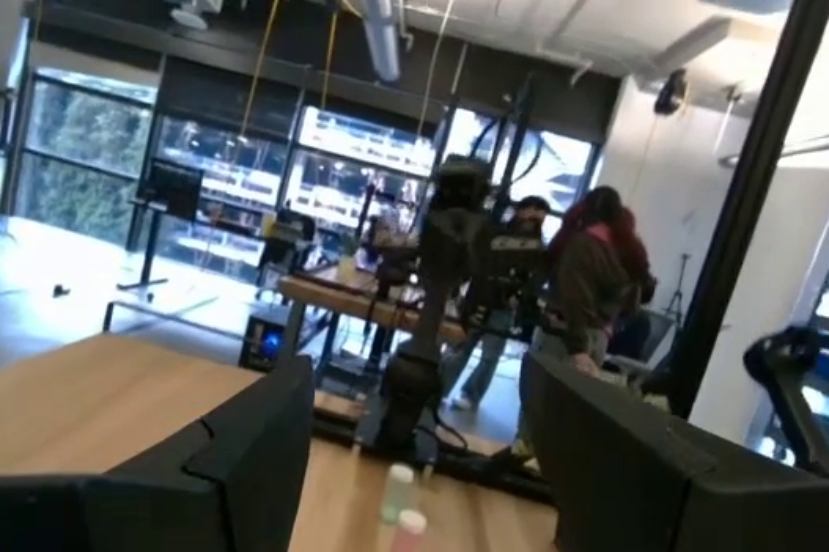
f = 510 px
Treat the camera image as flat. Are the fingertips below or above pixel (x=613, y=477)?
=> above
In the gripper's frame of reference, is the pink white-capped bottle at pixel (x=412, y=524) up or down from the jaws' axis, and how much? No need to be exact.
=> 33 cm down
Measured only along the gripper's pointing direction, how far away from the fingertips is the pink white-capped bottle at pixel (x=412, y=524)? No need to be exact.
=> about 29 cm
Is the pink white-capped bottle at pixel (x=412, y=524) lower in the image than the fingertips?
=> yes
